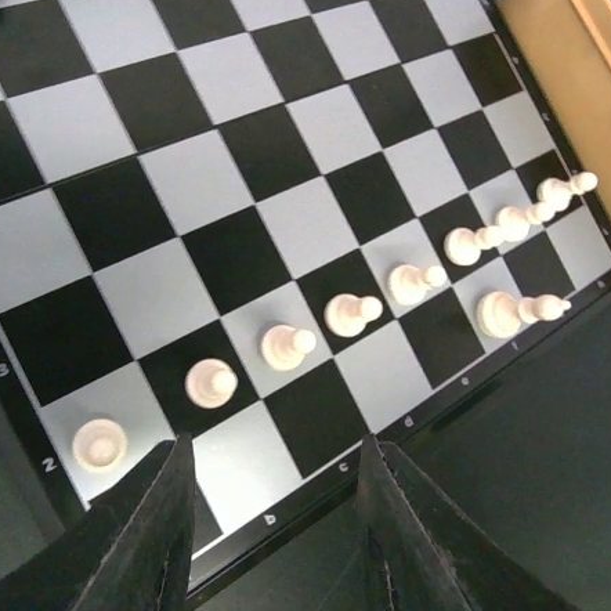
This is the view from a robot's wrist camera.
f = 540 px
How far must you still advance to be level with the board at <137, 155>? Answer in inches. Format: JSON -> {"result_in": 4.5}
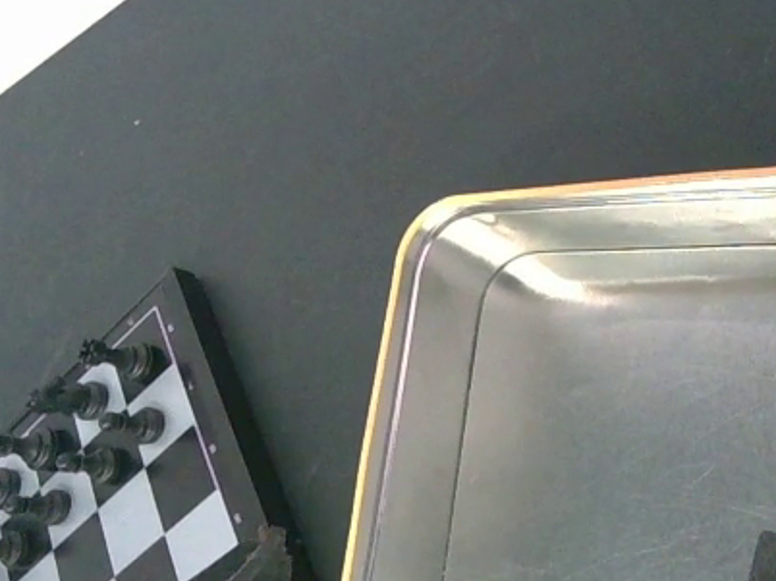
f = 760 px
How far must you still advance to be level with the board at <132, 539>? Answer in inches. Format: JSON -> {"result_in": 6.3}
